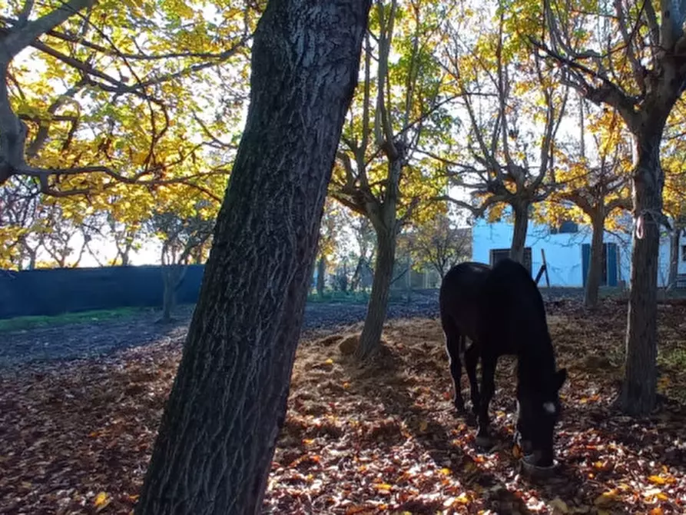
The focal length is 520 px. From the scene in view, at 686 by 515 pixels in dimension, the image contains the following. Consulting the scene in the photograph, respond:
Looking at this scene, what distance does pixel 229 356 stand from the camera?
6.80 feet

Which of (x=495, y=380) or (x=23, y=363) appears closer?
(x=495, y=380)

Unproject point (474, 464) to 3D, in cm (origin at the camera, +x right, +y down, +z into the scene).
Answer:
(107, 169, 426)

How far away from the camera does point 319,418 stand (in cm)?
586

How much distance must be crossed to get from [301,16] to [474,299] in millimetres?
3763

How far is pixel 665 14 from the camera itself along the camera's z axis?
4.56m

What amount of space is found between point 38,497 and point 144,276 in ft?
64.7

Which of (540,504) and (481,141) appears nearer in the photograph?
(540,504)

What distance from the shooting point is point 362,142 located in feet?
27.2

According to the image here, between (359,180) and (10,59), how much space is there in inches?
195

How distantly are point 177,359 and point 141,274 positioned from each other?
14386mm

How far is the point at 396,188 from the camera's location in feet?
27.6

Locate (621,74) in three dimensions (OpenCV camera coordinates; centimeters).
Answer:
(339, -223, 637)

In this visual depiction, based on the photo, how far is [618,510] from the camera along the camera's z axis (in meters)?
3.31

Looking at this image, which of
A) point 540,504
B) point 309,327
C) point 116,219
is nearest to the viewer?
point 540,504

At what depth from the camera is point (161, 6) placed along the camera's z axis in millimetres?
7066

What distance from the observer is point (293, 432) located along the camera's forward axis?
546 centimetres

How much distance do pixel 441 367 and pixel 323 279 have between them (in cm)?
2205

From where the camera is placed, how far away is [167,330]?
15438 mm

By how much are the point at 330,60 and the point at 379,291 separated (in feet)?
21.2

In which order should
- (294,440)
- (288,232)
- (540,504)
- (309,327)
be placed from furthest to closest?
(309,327) > (294,440) > (540,504) > (288,232)

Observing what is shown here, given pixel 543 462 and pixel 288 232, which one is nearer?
pixel 288 232

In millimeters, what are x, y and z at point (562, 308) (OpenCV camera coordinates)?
(5620, 1307, 13375)
